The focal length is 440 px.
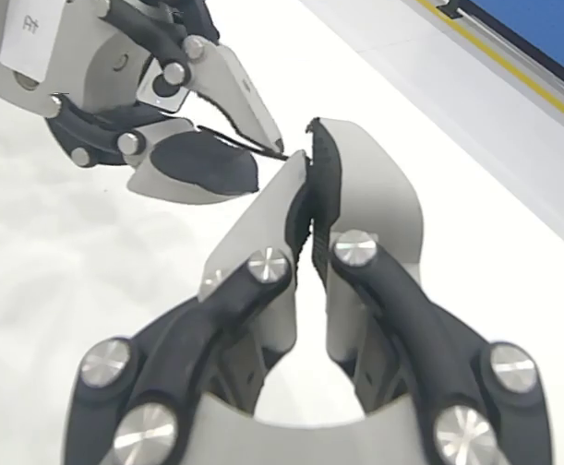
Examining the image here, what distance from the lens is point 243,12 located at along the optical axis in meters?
0.535

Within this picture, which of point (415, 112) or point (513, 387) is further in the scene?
point (415, 112)

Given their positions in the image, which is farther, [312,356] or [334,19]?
[334,19]

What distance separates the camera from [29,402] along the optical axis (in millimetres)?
265

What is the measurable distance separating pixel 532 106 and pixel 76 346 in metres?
2.124

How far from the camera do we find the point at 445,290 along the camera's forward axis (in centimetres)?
37.5

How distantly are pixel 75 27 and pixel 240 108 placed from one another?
6.8 centimetres

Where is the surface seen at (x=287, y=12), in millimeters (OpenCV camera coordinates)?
(14, -330, 569)

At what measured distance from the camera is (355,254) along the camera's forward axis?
0.288ft

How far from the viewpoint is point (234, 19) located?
0.520 m

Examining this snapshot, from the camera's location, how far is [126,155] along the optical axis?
0.564 ft

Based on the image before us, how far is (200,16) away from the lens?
0.546 ft

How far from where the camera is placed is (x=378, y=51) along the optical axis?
1.751 metres

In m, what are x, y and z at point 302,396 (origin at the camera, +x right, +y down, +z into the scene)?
(0.018, 0.105, 0.302)

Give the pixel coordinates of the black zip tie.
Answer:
(239,143)

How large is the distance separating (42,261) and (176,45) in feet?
0.682

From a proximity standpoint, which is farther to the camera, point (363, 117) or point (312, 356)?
point (363, 117)

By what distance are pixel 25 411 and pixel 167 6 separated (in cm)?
23.1
